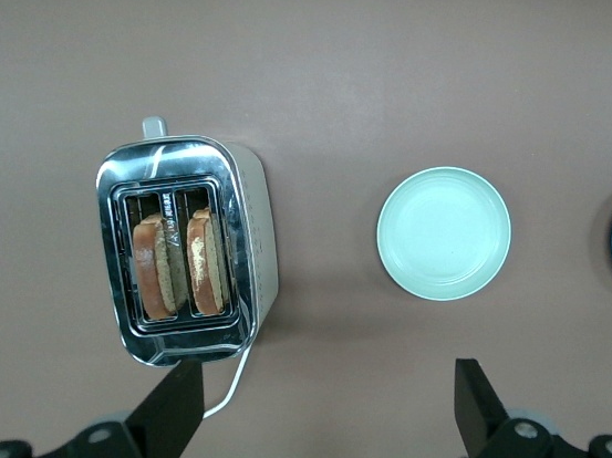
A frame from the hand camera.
Q1. After spinning the image a half circle, would the toaster lie right or left of centre?
A1. Right

Q2. Swinging the camera to the left, is the toaster lost from view earlier or later than the middle of the current shot?
A2. Later

